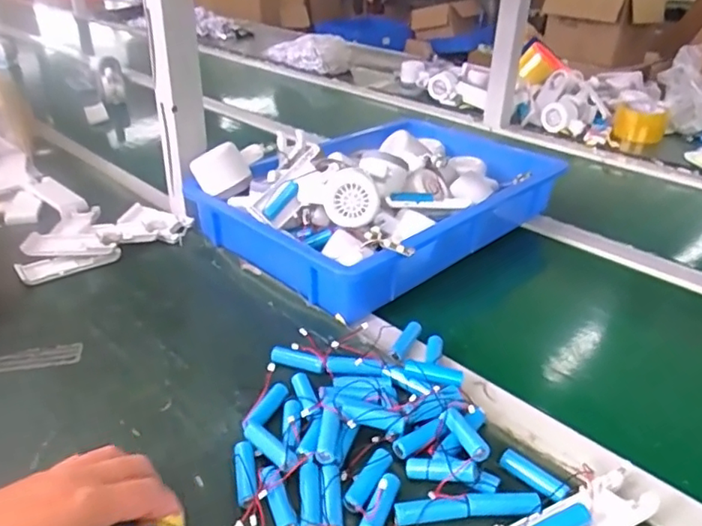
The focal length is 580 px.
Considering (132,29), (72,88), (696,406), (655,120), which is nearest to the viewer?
(696,406)

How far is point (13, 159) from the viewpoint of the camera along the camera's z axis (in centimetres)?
83.4

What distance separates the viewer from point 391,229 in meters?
0.618

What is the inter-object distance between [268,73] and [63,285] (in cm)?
101.0

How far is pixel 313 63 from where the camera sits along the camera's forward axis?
1445 millimetres

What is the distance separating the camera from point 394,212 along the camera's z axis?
63.5 cm

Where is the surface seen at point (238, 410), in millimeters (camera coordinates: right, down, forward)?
(-91, 120, 471)

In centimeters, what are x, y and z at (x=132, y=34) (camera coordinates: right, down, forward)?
(-79.8, -83.4, 211.4)

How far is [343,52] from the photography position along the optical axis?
1.485 m

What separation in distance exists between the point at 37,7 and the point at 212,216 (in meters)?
2.359

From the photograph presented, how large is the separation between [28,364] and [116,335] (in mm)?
76

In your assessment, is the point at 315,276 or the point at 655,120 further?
the point at 655,120

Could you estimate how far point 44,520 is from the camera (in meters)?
0.301

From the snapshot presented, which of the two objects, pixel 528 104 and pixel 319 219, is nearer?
pixel 319 219

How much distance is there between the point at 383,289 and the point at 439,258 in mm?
92

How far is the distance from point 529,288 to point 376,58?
94.7 cm

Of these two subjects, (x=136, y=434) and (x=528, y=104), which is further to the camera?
(x=528, y=104)

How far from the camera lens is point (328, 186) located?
0.605 metres

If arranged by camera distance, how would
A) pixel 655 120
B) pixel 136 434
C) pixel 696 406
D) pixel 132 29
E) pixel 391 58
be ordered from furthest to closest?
pixel 132 29, pixel 391 58, pixel 655 120, pixel 696 406, pixel 136 434

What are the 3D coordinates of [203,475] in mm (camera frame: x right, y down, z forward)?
(-107, 154, 419)

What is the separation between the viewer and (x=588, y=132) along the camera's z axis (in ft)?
3.558

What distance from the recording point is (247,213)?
2.026 feet

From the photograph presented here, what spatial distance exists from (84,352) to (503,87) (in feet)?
2.924
